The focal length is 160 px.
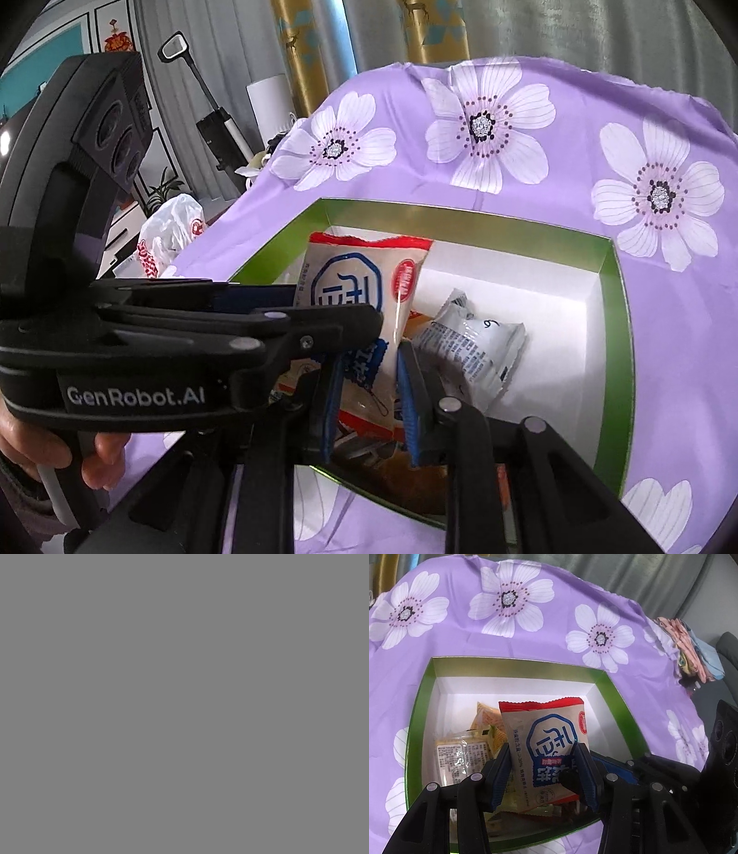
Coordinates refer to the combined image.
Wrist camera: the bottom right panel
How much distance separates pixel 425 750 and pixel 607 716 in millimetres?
263

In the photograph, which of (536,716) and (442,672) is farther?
(442,672)

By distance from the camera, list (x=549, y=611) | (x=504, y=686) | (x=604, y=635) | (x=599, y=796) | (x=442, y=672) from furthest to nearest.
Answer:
1. (x=604, y=635)
2. (x=549, y=611)
3. (x=504, y=686)
4. (x=442, y=672)
5. (x=599, y=796)

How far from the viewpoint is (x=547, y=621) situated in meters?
0.388

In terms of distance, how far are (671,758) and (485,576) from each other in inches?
24.18

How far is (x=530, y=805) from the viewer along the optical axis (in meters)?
0.106

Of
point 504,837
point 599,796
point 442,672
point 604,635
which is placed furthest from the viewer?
point 604,635

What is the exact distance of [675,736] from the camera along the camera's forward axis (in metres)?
0.363

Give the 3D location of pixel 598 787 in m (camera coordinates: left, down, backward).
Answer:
(-0.023, 0.042, -0.070)

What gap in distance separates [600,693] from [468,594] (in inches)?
15.04

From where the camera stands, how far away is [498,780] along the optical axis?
0.075 meters

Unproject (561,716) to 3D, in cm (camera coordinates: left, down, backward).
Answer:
(-0.6, 0.9, -12.0)

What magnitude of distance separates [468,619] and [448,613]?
0.062 metres

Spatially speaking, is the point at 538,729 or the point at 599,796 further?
the point at 538,729

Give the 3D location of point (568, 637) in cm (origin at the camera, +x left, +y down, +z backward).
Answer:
(-4.5, -18.8, -42.2)

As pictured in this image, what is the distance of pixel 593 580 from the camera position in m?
0.688

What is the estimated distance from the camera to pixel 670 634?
535 millimetres

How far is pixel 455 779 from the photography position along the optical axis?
0.112 metres

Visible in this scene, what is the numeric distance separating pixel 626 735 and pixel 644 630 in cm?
45.2

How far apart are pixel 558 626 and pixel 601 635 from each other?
5.63 inches

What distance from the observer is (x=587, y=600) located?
383 millimetres

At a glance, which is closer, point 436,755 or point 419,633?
point 436,755

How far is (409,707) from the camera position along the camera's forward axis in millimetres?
146
